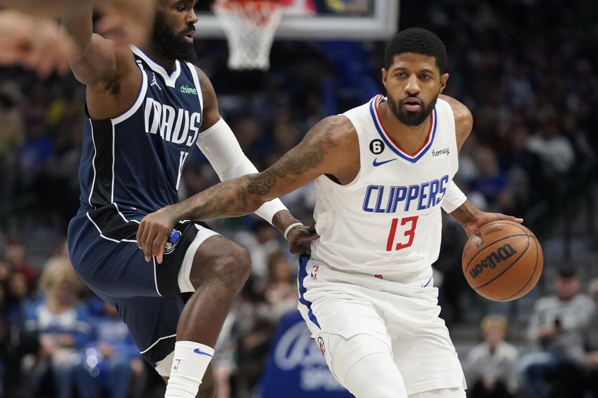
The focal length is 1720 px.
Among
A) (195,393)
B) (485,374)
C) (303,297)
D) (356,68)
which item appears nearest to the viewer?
(195,393)

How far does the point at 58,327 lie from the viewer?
19047 millimetres

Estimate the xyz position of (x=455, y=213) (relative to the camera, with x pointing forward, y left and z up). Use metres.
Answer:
(10.26, -0.93, -0.08)

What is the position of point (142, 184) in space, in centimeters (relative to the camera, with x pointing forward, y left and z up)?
(881, 81, 7)

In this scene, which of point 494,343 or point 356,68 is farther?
point 356,68

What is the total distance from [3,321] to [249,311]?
2793 mm

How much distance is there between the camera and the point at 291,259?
22.0m

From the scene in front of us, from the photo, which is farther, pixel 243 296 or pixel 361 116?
pixel 243 296

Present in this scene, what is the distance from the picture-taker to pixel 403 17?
38500 millimetres

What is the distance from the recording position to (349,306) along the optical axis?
878 cm

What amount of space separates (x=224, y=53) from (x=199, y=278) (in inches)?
1096

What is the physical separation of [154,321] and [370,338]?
138 centimetres

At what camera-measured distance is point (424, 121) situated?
30.0ft

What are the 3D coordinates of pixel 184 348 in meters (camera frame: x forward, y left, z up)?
(7.81, 0.52, -0.68)

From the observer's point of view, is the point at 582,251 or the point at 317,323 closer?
the point at 317,323

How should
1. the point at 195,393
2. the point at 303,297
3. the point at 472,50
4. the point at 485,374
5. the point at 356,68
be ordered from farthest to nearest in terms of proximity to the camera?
the point at 472,50, the point at 356,68, the point at 485,374, the point at 303,297, the point at 195,393

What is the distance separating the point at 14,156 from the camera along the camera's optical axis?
26.3 meters

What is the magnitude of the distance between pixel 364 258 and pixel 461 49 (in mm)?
28261

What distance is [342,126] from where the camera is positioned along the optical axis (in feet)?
29.0

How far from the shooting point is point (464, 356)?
22.4 meters

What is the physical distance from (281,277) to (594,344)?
360cm

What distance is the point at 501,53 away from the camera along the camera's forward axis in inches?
1447

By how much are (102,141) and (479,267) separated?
2368 millimetres
